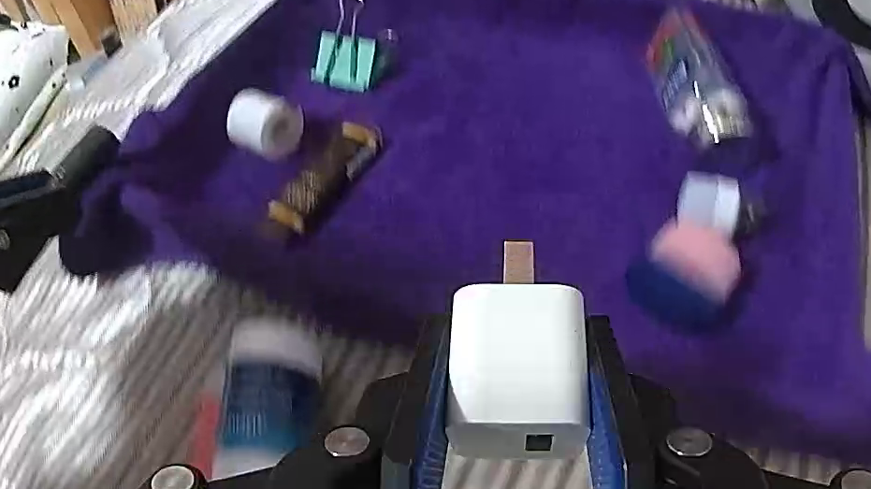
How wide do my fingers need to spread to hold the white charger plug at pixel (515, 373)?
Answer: approx. 2.5 cm
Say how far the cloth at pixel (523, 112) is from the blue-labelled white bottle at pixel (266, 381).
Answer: approx. 17.4 cm
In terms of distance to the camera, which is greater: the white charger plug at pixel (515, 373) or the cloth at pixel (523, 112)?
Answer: the cloth
